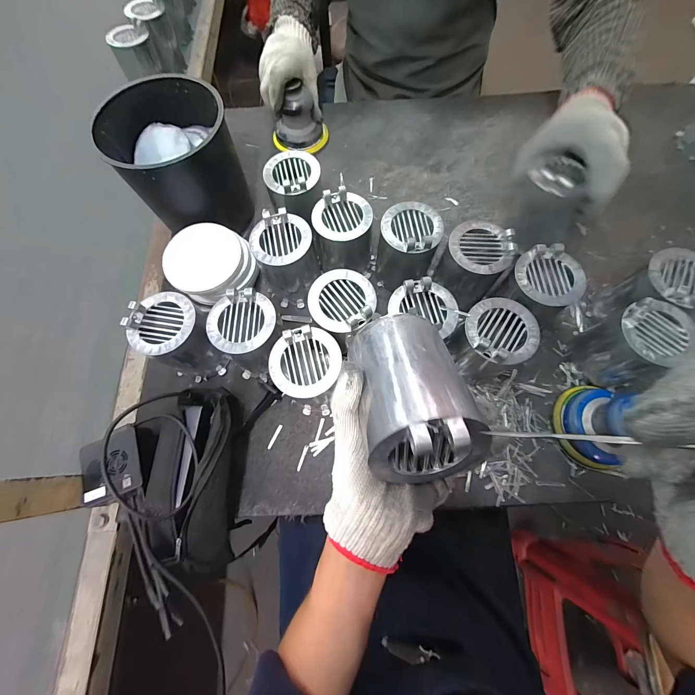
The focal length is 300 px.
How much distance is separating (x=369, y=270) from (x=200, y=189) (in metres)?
0.301

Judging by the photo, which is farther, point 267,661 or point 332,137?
point 332,137

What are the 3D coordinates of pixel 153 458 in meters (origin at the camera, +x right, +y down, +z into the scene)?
(-0.245, 0.140, 0.383)

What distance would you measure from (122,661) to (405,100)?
1.591 m

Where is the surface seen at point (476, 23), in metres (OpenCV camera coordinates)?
(0.256, -0.643, 0.601)

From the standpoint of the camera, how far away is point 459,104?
683 millimetres

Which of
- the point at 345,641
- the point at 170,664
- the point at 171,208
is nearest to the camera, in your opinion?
the point at 345,641

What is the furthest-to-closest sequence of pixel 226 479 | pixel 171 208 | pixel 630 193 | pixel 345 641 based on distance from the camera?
pixel 630 193, pixel 171 208, pixel 226 479, pixel 345 641

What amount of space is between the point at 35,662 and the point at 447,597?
0.525 meters

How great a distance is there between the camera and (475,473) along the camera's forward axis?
421 millimetres

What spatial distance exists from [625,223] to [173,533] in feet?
2.870

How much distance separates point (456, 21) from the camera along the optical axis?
58.5cm

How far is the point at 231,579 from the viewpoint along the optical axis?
1.042 m

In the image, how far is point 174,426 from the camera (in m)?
0.395

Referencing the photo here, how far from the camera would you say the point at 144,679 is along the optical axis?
2.816 feet

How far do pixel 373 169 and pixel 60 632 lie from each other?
0.864 m

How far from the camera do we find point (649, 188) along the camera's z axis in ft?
1.817

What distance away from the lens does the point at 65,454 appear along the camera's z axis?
449 mm

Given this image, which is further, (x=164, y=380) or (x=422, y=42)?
(x=422, y=42)

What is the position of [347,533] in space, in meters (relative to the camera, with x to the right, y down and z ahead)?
(0.000, 0.147, 0.241)

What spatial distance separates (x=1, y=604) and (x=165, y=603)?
0.237m

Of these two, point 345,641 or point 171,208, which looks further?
point 171,208

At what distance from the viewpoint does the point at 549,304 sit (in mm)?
383
